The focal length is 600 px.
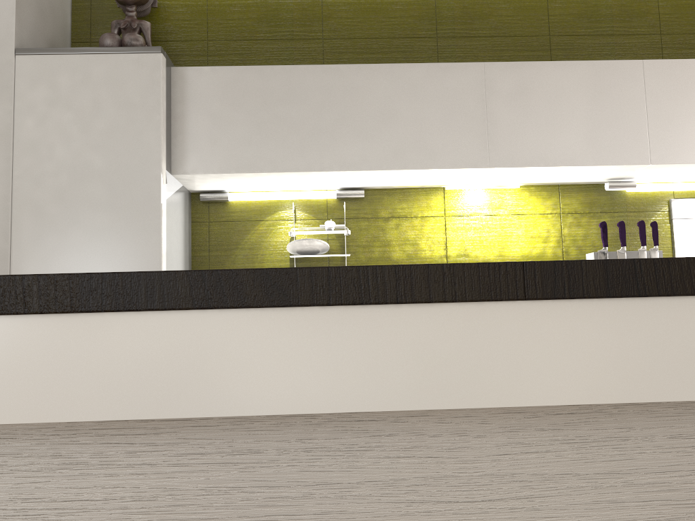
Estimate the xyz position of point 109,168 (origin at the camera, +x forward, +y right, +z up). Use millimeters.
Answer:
(2181, -862, 333)

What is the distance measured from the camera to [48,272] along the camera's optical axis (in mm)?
2139

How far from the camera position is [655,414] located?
1015mm

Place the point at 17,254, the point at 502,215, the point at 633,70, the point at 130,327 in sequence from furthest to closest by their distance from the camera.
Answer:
the point at 502,215 > the point at 633,70 > the point at 17,254 > the point at 130,327

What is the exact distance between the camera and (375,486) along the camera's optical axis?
0.99m

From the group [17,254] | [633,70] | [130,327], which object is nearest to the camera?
[130,327]

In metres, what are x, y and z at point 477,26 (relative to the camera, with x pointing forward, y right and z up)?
(2.76, 0.60, 1.07)

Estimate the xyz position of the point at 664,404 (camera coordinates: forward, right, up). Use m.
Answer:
(1.02, 0.54, -0.24)

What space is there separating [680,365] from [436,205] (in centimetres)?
190

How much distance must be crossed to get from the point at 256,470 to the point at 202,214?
1811mm

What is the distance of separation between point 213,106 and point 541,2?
5.26ft

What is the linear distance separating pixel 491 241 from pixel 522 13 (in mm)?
1078

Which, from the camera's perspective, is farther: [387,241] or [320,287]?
[387,241]

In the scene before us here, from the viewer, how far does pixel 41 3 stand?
95.9 inches

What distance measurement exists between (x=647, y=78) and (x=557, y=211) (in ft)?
2.10

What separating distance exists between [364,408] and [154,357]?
0.29 metres

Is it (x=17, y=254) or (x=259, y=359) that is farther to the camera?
(x=17, y=254)

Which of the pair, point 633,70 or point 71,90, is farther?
point 633,70

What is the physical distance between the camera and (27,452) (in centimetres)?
98

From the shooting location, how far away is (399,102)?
7.79 feet

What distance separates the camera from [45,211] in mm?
2160

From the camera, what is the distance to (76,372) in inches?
31.3

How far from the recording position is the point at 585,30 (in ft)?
9.11
